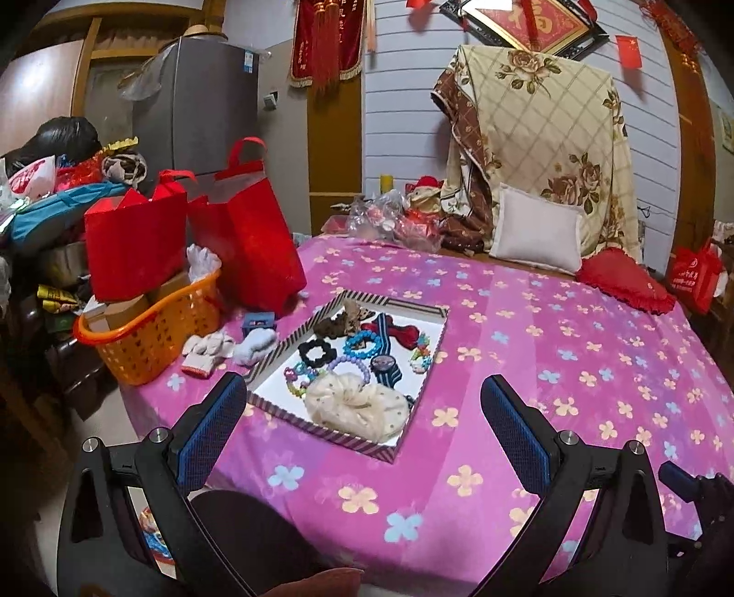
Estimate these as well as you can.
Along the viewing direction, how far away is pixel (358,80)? 113.8 cm
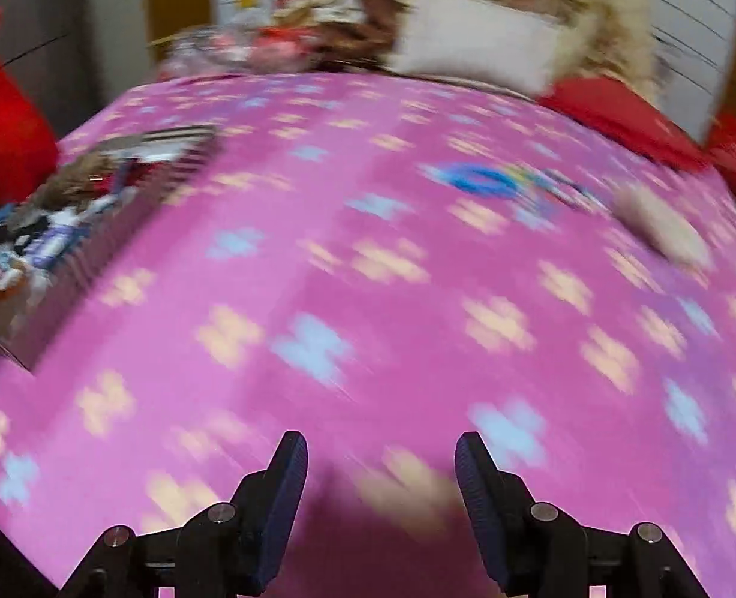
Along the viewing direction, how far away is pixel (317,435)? 16.7 cm
